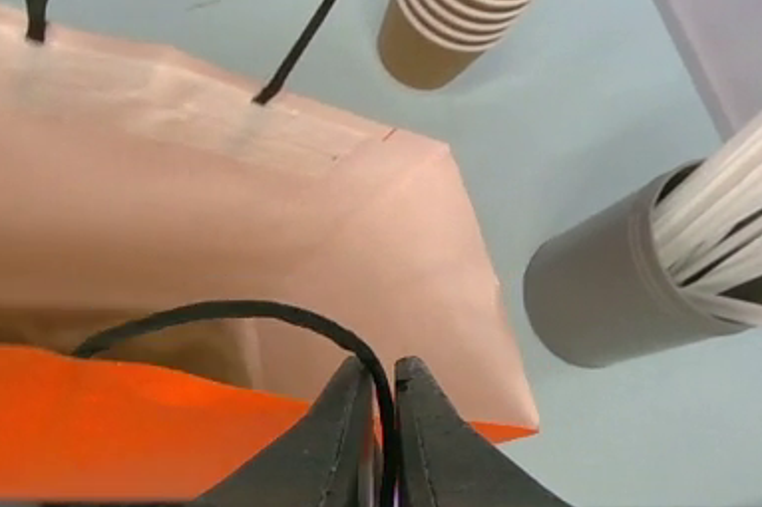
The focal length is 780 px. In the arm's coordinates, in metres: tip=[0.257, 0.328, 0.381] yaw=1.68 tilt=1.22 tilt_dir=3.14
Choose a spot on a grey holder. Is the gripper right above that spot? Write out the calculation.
Grey holder: at (603, 303)
Going straight down, the gripper lands at: (213, 486)
Error right in the picture ≈ 0.225 m
Error up in the picture ≈ 0.110 m
Picture right, in the arm's axes = (cos(yaw), sin(yaw)) = (cos(1.68), sin(1.68)) = (-0.109, 0.994)
Picture up, in the arm's axes = (-sin(yaw), cos(yaw)) = (-0.994, -0.109)
Move = error right * picture right + error up * picture up = 0.225 * (-0.109, 0.994) + 0.110 * (-0.994, -0.109) = (-0.134, 0.212) m
New position = tip + move = (0.257, 0.328) + (-0.134, 0.212) = (0.123, 0.540) m
Distance to move = sqrt((-0.134)^2 + 0.212^2) = 0.251 m
Lined up (within 0.02 m)? 0.251 >= 0.02, so no
